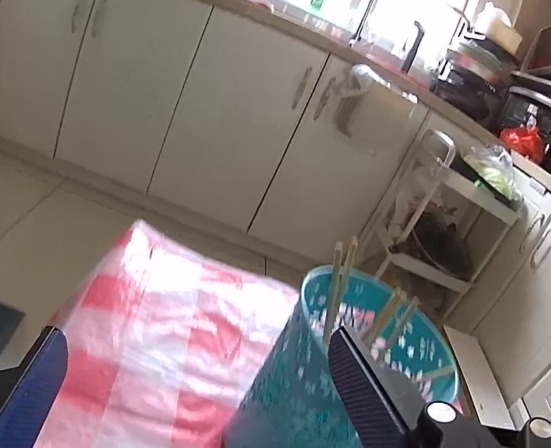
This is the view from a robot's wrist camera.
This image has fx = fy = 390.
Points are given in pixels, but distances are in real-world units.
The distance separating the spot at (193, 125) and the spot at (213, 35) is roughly 29.1 centimeters.
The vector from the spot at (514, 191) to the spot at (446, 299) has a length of 43.5 centimeters.
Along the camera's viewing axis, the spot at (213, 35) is 105.7 centimeters out.
